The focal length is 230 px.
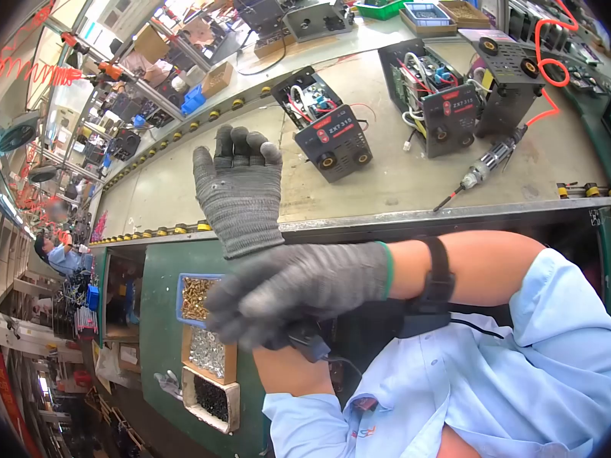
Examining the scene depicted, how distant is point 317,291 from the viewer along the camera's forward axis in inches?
7.33

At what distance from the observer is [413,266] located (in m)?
0.204

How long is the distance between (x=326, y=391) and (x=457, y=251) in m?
0.254

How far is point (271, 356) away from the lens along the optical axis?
0.818 ft

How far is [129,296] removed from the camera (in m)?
1.350

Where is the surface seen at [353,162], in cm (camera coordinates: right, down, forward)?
(10.0, -14.0, 46.9)

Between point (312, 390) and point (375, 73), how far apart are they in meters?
0.767

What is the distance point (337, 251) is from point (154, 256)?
31.54 inches

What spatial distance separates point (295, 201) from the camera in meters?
0.548

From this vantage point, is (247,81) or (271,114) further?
(247,81)

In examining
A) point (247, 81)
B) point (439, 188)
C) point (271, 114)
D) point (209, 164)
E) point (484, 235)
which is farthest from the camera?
point (247, 81)

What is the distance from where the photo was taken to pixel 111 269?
6.274 feet

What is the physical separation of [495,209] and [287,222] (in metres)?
0.455

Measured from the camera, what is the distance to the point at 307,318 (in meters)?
0.226

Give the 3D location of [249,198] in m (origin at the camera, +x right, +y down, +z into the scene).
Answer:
(-0.058, -0.031, 0.238)

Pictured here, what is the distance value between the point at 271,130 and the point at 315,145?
0.432 m

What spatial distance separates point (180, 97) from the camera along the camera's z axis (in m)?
1.007

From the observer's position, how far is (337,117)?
14.65 inches

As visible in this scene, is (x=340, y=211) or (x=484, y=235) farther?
(x=340, y=211)

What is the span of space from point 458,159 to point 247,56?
1.135m

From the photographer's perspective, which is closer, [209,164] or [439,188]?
[209,164]

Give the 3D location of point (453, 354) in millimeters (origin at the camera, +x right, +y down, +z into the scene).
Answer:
(203, 173, 240)

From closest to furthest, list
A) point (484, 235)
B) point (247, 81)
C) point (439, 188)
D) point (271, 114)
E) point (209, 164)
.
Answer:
point (484, 235) < point (209, 164) < point (439, 188) < point (271, 114) < point (247, 81)
